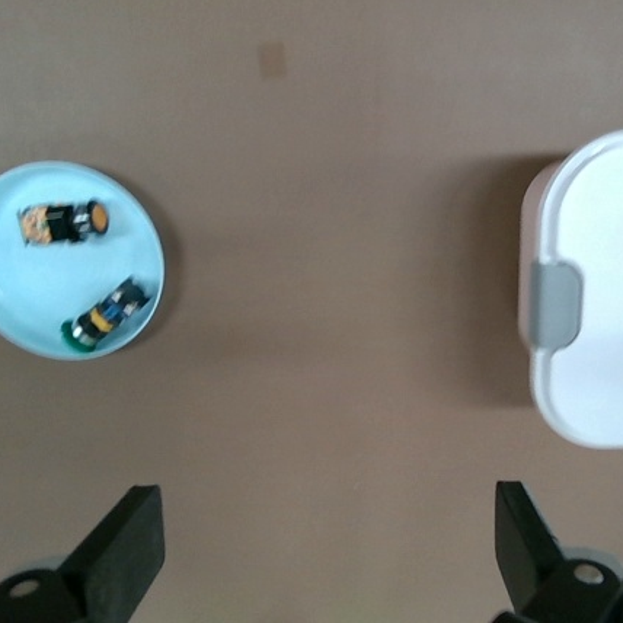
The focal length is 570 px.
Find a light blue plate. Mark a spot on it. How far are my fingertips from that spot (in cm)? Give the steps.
Where the fingertips would meet: pixel (333, 493), depth ≈ 16.4 cm
Light blue plate: pixel (25, 288), depth ≈ 54.4 cm
Forward = object depth - fingertip depth = 54.4 - 16.4 = 38.0 cm
Right of the fingertips ≈ -32.3 cm
Down from the fingertips ≈ -5.3 cm
Distance = √(forward² + right² + down²) = √(38.0² + (-32.3)² + (-5.3)²) = 50.2 cm
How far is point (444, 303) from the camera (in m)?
0.558
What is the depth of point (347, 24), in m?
0.497
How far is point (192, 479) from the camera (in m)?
0.597
